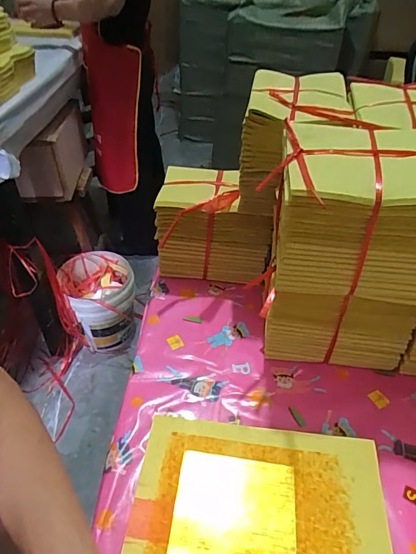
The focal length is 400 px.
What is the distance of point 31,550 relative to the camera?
0.291 m

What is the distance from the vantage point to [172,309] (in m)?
0.577

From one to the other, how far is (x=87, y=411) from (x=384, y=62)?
7.420 feet

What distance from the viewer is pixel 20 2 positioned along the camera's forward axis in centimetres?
129.2

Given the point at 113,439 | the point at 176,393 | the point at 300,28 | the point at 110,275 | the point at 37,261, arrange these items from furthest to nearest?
the point at 300,28 > the point at 110,275 > the point at 37,261 > the point at 176,393 > the point at 113,439

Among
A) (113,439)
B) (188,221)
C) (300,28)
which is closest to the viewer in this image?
(113,439)

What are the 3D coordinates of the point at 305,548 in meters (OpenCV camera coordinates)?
(0.083, 0.233, 0.347)

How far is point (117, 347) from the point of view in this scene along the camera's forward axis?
1.424m

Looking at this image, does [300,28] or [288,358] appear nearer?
[288,358]

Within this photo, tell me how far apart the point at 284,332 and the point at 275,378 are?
6.0 centimetres

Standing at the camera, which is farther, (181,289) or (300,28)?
(300,28)

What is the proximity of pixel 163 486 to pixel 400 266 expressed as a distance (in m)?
0.304

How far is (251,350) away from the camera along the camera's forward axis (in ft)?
1.732

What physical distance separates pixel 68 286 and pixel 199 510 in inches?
46.26

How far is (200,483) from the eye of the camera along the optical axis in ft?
1.253

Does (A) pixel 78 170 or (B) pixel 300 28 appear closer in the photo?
(A) pixel 78 170

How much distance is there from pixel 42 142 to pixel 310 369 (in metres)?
1.053

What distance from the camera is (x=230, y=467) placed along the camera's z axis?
1.293ft

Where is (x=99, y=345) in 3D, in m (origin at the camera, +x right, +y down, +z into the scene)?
(-0.377, 0.241, 1.409)

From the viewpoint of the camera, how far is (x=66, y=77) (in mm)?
1354

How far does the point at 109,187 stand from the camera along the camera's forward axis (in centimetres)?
154.6

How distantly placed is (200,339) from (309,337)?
14.4 centimetres

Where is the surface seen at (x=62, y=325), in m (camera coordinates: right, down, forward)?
(-0.480, 0.159, 1.333)
